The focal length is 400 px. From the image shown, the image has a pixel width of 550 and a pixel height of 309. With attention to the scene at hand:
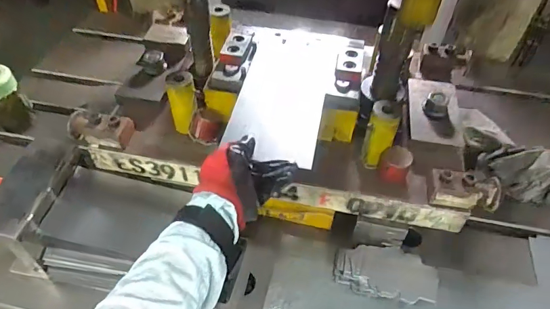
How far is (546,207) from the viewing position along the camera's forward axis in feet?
2.352

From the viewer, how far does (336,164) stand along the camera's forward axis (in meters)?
0.608

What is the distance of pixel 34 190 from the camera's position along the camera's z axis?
578 millimetres

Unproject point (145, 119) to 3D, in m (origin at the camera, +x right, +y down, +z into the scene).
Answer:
(-0.215, -0.058, 0.668)

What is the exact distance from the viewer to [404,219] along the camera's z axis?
0.592 meters

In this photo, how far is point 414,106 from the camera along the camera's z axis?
66.6 cm

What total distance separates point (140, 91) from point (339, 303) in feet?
1.547

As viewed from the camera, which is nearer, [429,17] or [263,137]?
[429,17]

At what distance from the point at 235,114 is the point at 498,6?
74.6cm

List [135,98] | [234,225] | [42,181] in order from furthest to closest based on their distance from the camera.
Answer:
1. [135,98]
2. [42,181]
3. [234,225]

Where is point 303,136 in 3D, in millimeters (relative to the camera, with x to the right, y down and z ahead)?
(38, -24, 532)

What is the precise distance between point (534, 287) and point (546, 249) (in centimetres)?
6.9

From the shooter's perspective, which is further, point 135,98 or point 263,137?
point 135,98

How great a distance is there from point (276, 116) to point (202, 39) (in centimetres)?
19.4

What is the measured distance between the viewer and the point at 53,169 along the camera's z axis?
1.959ft

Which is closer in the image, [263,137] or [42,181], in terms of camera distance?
[263,137]

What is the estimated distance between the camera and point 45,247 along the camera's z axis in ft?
1.918

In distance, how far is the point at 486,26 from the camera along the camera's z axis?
3.216 ft

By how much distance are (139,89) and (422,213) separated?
0.498 meters

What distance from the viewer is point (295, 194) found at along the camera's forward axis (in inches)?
23.40

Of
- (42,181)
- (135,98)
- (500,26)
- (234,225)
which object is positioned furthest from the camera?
(500,26)

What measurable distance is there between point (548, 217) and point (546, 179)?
0.066 metres

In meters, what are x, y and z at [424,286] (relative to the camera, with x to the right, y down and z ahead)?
(0.217, 0.192, 0.586)
